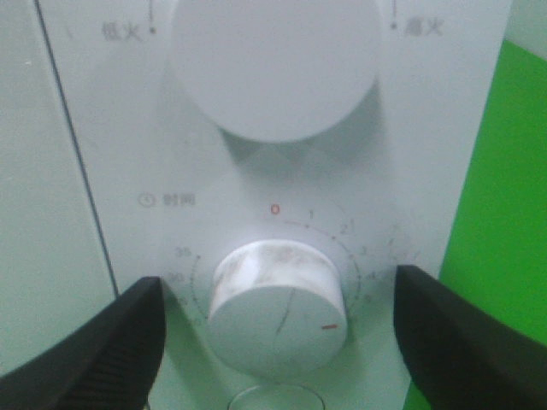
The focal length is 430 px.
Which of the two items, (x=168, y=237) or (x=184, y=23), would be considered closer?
(x=184, y=23)

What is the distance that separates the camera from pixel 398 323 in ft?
0.39

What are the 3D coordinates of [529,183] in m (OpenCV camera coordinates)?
(0.223, -0.005, 0.377)

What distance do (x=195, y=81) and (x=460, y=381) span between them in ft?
0.26

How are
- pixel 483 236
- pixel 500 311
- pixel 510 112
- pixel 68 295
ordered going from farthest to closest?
pixel 510 112, pixel 483 236, pixel 500 311, pixel 68 295

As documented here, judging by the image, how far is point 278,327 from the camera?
0.11 meters

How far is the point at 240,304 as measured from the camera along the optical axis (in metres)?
0.11

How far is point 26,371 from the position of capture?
0.239 ft

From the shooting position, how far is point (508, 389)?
0.226 feet

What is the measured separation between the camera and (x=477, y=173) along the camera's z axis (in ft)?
1.28

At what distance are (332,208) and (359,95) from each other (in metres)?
0.04

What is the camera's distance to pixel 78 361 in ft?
0.25

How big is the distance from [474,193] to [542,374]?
323mm

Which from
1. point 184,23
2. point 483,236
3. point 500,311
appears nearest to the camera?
point 184,23

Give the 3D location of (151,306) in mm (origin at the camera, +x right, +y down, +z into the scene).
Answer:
(-30, 29, 106)

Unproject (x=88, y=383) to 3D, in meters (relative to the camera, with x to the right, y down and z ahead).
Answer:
(-0.031, 0.033, 0.073)

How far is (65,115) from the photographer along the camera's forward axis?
0.10 metres

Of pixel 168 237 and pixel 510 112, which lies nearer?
pixel 168 237

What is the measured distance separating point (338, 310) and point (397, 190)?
0.110 feet

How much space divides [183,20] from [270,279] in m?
0.06

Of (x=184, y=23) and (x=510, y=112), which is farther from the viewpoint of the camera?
(x=510, y=112)

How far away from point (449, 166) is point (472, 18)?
34 mm

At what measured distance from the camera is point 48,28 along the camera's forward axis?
0.09 meters
